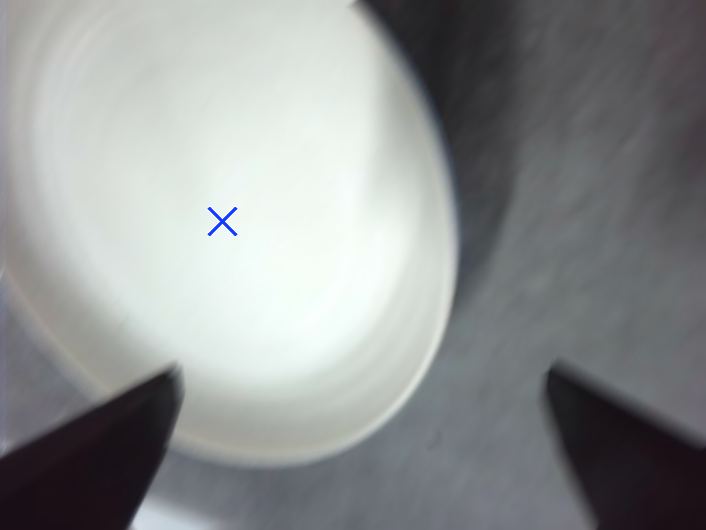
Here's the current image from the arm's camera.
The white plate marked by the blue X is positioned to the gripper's left.
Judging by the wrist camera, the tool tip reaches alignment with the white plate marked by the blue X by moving up.
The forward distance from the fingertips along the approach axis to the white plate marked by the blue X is 103 millimetres.
